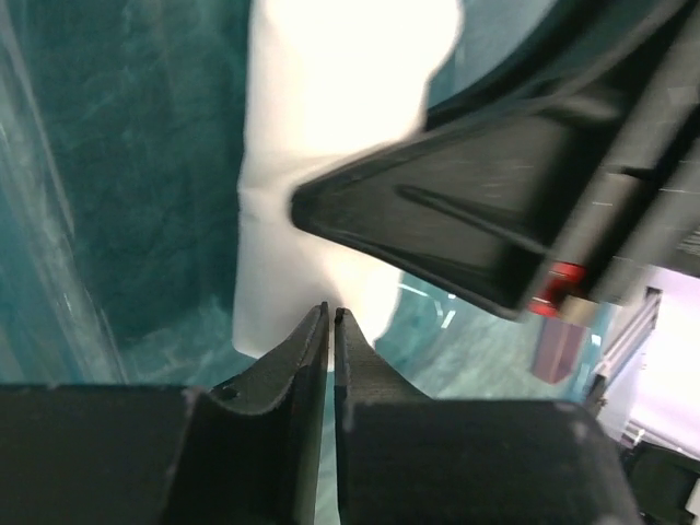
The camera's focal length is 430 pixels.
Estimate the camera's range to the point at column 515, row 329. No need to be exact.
approximately 0.35m
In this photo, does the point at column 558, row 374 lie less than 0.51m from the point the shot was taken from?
yep
